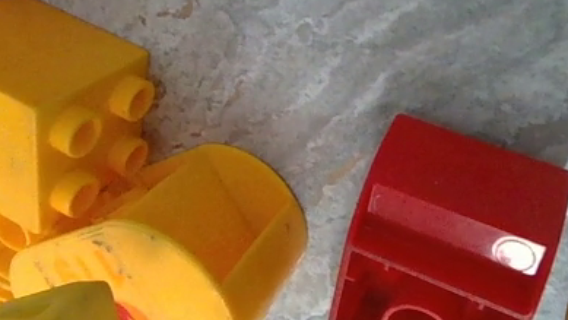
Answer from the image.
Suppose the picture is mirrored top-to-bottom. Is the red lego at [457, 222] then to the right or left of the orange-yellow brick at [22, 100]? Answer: right
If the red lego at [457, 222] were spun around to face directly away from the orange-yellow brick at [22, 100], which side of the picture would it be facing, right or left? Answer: right
